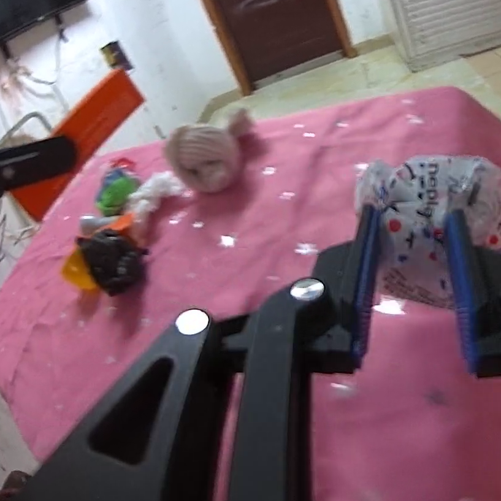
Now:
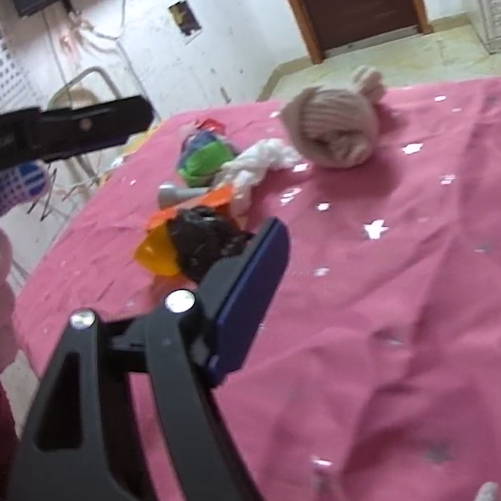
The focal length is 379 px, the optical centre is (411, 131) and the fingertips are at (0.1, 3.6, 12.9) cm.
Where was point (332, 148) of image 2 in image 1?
[202, 176]
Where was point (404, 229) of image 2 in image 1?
[249, 238]
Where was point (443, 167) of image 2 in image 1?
[285, 185]
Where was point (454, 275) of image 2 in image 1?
[279, 271]
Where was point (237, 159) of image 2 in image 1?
[138, 191]
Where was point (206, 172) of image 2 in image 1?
[117, 203]
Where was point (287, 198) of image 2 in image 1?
[176, 220]
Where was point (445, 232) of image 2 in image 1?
[278, 239]
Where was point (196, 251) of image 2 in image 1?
[99, 262]
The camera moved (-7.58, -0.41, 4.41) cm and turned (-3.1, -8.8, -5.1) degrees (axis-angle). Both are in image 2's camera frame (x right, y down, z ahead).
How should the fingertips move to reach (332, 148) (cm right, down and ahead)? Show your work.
Match in image 1: (202, 176)
Lens distortion: too large to triangulate
Depth ≈ 26.0 cm
Right of the camera = (x − centre x) × depth / focal length = (332 − 411) × 26.0 / 379 = -5.4 cm
Down from the camera = (y − centre y) × depth / focal length = (148 − 131) × 26.0 / 379 = 1.2 cm
Offset = (right, down, depth) − fingertips = (-5.4, 1.2, 26.0) − (0.1, 3.6, 12.9) = (-5.5, -2.4, 13.1) cm
Between the fingers? no
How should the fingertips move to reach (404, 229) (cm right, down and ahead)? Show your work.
Match in image 1: (249, 238)
Lens distortion: too large to triangulate
Depth ≈ 21.4 cm
Right of the camera = (x − centre x) × depth / focal length = (404 − 411) × 21.4 / 379 = -0.4 cm
Down from the camera = (y − centre y) × depth / focal length = (229 − 131) × 21.4 / 379 = 5.5 cm
Offset = (right, down, depth) − fingertips = (-0.4, 5.5, 21.4) − (0.1, 3.6, 12.9) = (-0.5, 1.9, 8.5) cm
Between the fingers? no
